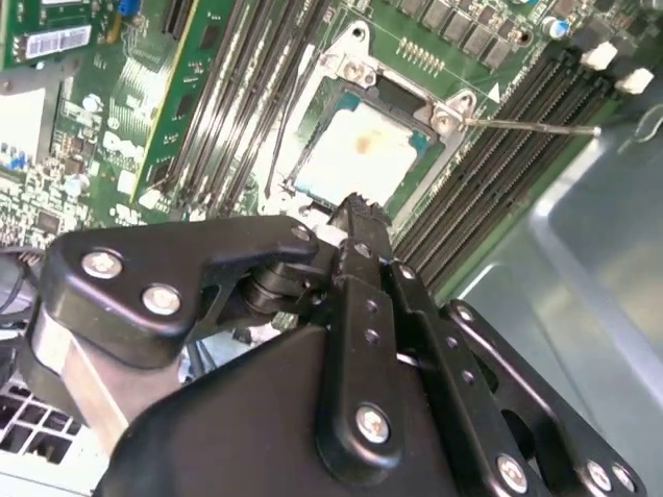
**Question:** Judging from the image, how far is point x=376, y=369 from the pale silver square cpu at x=358, y=155?
**Answer:** My estimate is 13.3 cm.

**Question:** What's the distance from my viewpoint to point x=376, y=369?
**Answer:** I'd estimate 7.4 cm.

**Question:** Let me know the depth of point x=241, y=404.
**Answer:** I'd say 6.2 cm.

**Question:** i need the depth for the pale silver square cpu at x=358, y=155
**Answer:** Estimated at 19.1 cm.

**Question:** please estimate depth for point x=604, y=449
**Answer:** Maybe 8.8 cm.

**Question:** How much farther than point x=197, y=278 is point x=642, y=69 from the camera?
**Answer:** About 8.3 cm further away.

**Question:** Is point x=238, y=129 less than 46 cm out from the lens?
**Answer:** Yes

